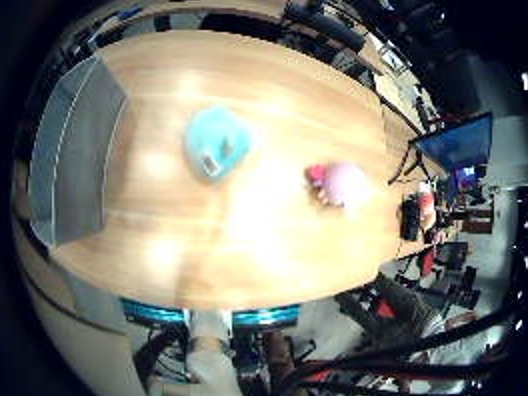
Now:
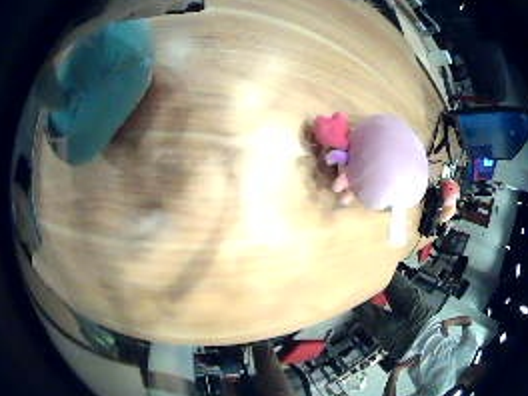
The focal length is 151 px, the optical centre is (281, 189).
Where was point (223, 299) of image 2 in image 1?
[267, 260]
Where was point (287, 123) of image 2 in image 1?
[298, 170]
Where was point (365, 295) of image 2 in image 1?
[360, 278]
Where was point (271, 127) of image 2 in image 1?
[291, 172]
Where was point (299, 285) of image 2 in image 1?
[308, 255]
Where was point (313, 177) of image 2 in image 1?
[310, 193]
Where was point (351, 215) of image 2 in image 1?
[333, 213]
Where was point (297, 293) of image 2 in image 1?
[307, 261]
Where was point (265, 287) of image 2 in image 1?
[289, 253]
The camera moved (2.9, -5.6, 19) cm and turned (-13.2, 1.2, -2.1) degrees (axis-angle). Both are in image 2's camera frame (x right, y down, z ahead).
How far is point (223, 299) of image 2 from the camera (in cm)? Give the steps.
Match in image 1: (267, 260)
Lens distortion: too large to triangulate
Depth by eye ≈ 15.5 cm
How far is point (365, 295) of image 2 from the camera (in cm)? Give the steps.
Match in image 1: (360, 278)
Lens distortion: too large to triangulate
Depth by eye ≈ 28.3 cm
